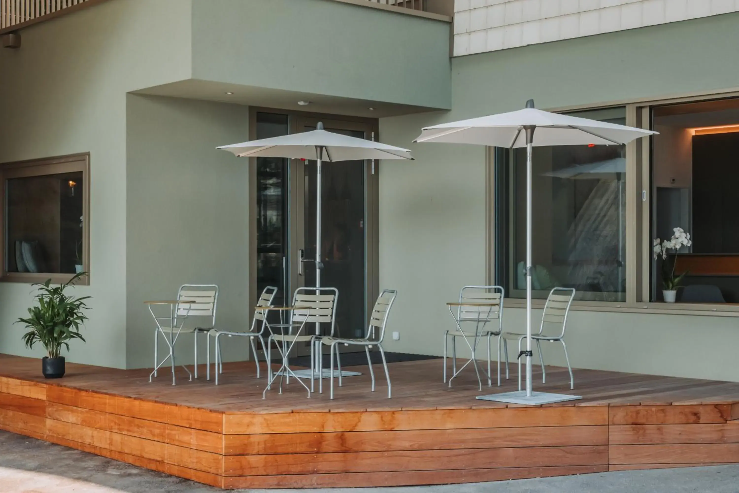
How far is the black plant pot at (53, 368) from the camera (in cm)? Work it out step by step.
Endpoints: (42, 367), (65, 367)
Physical size ≈ 18.7 cm
Size in the image = 65 - 42 = 23 px
Focal length ≈ 1460 px
Depth = focal length * physical size / size in the image = 1460 * 18.7 / 23 = 1187.0 cm
